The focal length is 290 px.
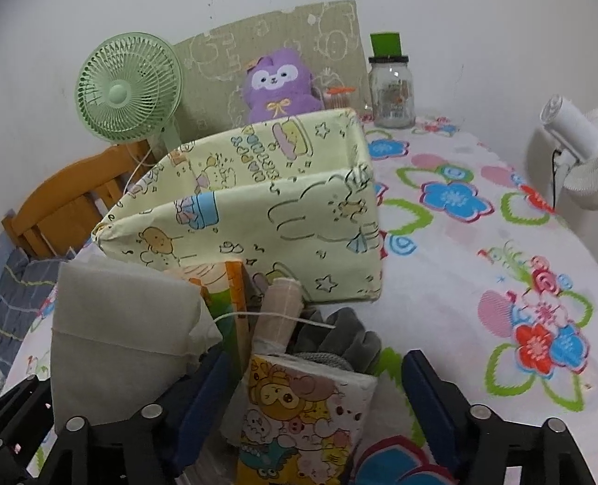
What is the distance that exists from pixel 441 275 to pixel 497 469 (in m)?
0.171

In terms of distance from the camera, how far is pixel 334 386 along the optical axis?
0.311 ft

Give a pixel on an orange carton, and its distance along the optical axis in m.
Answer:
(225, 295), 0.155 m

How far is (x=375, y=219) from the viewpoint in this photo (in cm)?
15.1

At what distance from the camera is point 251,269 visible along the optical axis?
0.591 ft

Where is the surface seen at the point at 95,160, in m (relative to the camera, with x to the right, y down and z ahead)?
(-0.582, -0.256, 0.645)

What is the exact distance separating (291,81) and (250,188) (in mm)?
437

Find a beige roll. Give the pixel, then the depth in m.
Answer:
[283,309], 0.151 m

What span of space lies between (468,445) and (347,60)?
65.8cm

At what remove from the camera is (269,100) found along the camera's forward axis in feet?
1.589

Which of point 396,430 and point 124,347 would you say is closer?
point 124,347

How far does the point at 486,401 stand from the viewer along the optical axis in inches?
4.50

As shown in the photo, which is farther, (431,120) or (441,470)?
(431,120)

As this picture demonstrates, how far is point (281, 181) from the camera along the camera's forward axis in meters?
0.141

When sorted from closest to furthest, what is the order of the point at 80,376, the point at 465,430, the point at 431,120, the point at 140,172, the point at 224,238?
the point at 465,430
the point at 80,376
the point at 224,238
the point at 431,120
the point at 140,172

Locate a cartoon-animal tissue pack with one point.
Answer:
(304, 430)

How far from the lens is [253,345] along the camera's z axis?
0.147m

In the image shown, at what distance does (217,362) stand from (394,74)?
0.507 meters

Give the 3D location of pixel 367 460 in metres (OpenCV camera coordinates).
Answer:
(0.034, 0.109, 0.110)

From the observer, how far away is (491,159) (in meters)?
0.332
